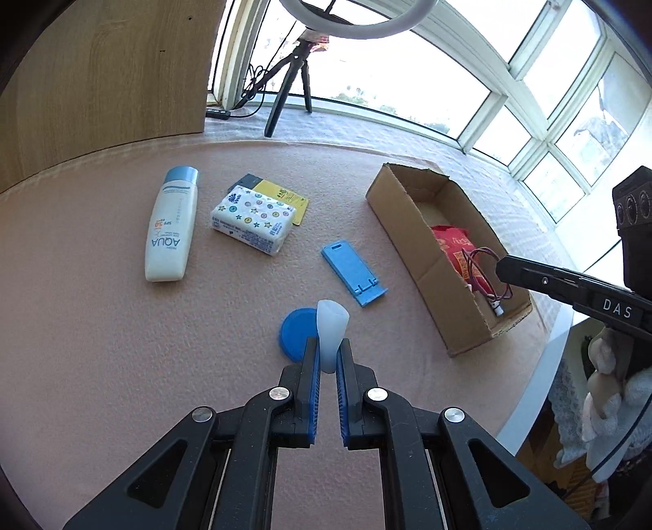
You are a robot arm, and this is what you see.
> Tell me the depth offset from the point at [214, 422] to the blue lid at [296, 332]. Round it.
Approximately 5 in.
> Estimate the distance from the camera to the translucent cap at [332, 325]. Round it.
Approximately 4 in.
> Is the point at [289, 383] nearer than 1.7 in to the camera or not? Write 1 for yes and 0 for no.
0
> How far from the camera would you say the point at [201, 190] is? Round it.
Approximately 10 in.
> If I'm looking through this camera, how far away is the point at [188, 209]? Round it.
Approximately 8 in.
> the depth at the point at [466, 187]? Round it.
Approximately 23 in.
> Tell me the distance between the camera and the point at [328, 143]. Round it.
Approximately 16 in.
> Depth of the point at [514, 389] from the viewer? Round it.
Approximately 10 in.
